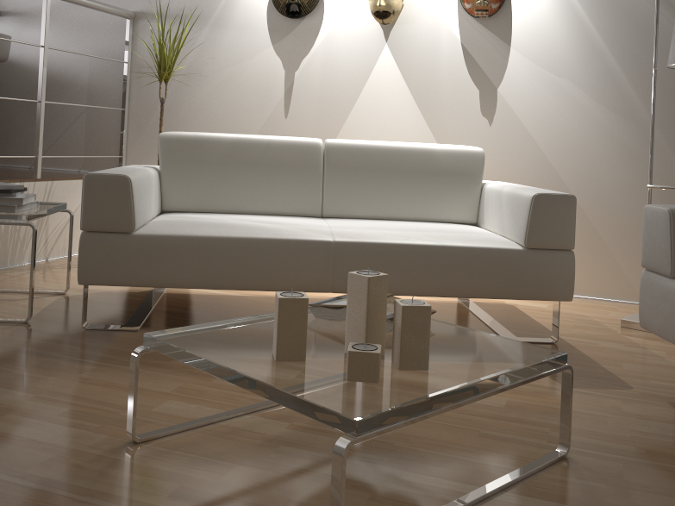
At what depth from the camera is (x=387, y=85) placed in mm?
4122

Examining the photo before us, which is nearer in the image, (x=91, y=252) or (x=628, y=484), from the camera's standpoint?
(x=628, y=484)

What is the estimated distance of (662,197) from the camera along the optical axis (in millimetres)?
3728

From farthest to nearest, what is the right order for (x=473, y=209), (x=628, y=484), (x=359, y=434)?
(x=473, y=209), (x=628, y=484), (x=359, y=434)

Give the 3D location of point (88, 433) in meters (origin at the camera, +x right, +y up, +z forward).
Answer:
(-0.60, -0.42, 1.89)

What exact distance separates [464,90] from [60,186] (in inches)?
90.5

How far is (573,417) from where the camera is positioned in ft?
7.18

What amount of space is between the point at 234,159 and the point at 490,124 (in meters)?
1.46

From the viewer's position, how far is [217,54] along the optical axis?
175 inches

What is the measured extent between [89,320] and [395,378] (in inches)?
67.8

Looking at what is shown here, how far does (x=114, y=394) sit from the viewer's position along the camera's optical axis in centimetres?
217

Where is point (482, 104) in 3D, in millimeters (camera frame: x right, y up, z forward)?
(772, 785, 3959)

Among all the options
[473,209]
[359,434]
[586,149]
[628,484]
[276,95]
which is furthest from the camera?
[276,95]

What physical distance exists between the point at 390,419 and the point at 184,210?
203cm

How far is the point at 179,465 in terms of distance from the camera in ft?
5.75

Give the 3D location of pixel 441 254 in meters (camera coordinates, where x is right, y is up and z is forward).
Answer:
(0.37, 0.00, 2.74)

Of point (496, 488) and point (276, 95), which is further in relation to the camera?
point (276, 95)

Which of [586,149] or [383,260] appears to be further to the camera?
[586,149]

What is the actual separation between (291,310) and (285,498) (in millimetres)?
369

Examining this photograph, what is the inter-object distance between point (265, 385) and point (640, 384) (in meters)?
1.49

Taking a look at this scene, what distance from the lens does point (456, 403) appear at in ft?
5.13

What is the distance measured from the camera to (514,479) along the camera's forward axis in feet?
5.75

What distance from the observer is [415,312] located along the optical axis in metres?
1.64
